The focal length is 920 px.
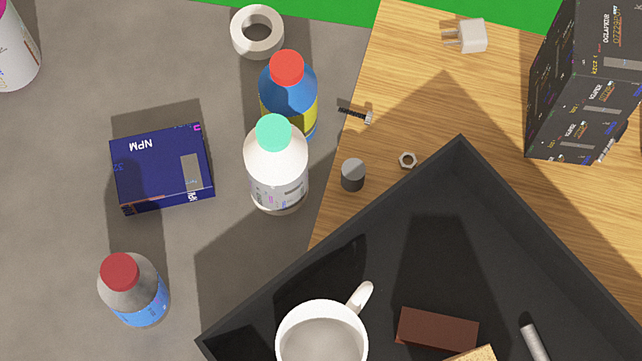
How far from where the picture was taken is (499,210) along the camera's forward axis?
2.822 feet

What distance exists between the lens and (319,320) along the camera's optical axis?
841 mm

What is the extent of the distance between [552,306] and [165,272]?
36.3cm

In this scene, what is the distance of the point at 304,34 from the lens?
95.4 centimetres

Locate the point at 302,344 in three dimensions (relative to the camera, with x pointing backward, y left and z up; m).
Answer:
(-0.834, 0.017, -0.149)

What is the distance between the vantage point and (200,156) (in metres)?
0.874

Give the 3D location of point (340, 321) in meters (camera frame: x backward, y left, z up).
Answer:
(-0.824, -0.018, -0.127)

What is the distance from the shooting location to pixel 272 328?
84.2 centimetres

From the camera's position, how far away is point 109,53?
0.945 metres

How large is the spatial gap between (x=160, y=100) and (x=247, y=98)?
88mm

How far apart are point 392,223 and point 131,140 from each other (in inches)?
10.32

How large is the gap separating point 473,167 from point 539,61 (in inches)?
5.27

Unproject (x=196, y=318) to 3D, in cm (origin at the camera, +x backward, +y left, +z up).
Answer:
(-85.0, 11.5, -12.8)

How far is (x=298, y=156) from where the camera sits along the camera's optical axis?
0.789 metres

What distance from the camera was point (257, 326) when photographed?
0.843 m

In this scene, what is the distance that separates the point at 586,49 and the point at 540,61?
0.139 meters

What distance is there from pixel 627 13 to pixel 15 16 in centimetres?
54.6

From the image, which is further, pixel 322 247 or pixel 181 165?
pixel 181 165

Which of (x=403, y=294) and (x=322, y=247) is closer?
(x=322, y=247)

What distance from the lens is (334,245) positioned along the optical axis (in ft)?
2.693

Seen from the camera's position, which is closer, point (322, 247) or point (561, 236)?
point (322, 247)
